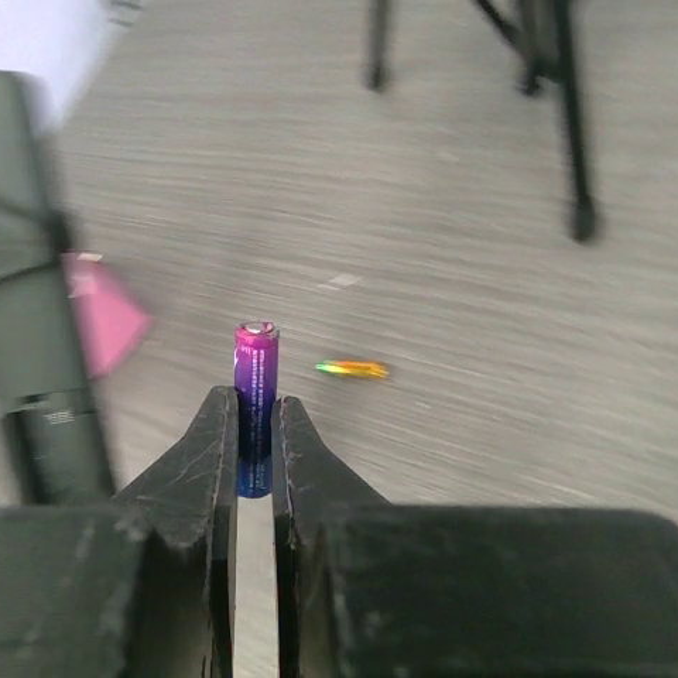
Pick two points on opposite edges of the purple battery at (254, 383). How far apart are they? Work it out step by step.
True size ~ 4.0 cm
Edge pixels: (251, 498), (257, 322)
Apparent size = sqrt((257 - 251)**2 + (498 - 322)**2) = 176 px
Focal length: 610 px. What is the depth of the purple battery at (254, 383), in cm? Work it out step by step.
Distance = focal length * true size / apparent size = 610 * 4.0 / 176 = 13.9 cm
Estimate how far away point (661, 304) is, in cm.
34.4
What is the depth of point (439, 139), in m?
0.464
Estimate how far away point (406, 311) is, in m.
0.412
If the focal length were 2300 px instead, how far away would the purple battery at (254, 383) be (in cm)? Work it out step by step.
Distance = focal length * true size / apparent size = 2300 * 4.0 / 176 = 52.3 cm
